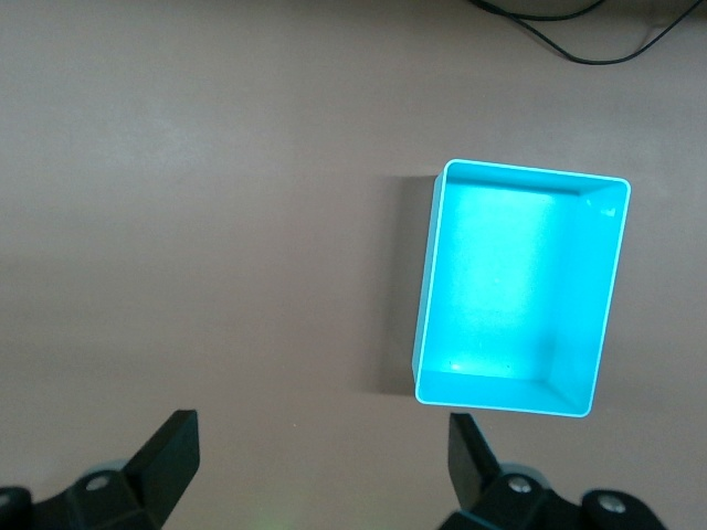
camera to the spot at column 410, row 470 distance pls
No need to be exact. ~27 in
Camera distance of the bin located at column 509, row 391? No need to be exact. ~25 in
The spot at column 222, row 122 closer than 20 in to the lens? No
